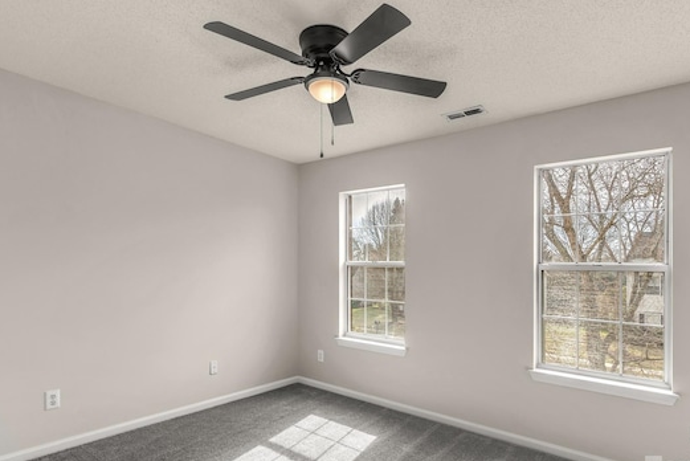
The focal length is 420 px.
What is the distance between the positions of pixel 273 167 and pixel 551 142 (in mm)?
2705

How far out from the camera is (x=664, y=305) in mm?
2623

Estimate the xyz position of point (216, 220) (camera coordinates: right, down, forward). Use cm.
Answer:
(-120, -9, 400)

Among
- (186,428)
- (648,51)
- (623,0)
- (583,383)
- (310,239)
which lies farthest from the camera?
(310,239)

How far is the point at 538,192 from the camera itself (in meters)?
3.16

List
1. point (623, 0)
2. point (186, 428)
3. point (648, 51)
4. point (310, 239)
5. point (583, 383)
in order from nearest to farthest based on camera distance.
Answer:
point (623, 0) → point (648, 51) → point (583, 383) → point (186, 428) → point (310, 239)

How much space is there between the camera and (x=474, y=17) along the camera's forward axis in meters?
2.04

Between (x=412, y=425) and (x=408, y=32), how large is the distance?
2.88 m

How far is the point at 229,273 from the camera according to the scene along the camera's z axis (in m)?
4.09

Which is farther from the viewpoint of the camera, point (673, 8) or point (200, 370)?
point (200, 370)

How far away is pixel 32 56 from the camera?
262 centimetres

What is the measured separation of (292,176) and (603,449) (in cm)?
371

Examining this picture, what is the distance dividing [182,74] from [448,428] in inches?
127

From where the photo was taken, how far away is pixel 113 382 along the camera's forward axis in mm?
3223

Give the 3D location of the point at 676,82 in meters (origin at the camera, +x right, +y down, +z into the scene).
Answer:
(2.03, -0.90, 2.57)

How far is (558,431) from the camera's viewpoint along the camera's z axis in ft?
9.48

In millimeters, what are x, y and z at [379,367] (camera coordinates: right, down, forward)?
(332, 1312, 3970)

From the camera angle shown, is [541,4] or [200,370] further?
[200,370]

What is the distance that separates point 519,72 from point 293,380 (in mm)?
3682

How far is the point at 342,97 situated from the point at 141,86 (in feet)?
5.08

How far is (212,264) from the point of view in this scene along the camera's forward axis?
396 cm

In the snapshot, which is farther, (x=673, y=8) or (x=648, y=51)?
(x=648, y=51)

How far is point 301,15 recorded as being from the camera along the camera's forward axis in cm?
206
